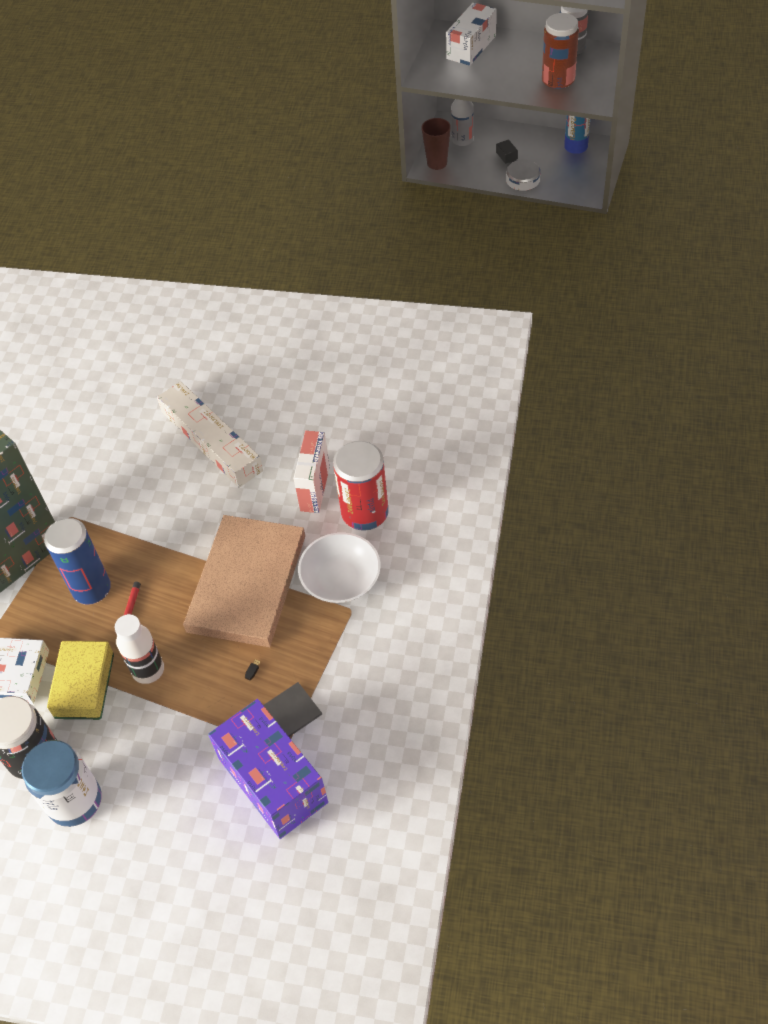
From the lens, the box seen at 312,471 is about 1.62 m away.
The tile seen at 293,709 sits 1.50 m from the camera.
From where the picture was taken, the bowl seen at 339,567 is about 1.62 m away.
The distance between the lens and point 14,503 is 1.55 m.
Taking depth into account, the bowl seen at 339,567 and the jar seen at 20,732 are 0.46 m apart.
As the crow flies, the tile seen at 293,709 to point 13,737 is 0.33 m.
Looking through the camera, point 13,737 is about 1.40 m away.
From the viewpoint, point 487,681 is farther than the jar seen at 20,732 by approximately 0.86 m.
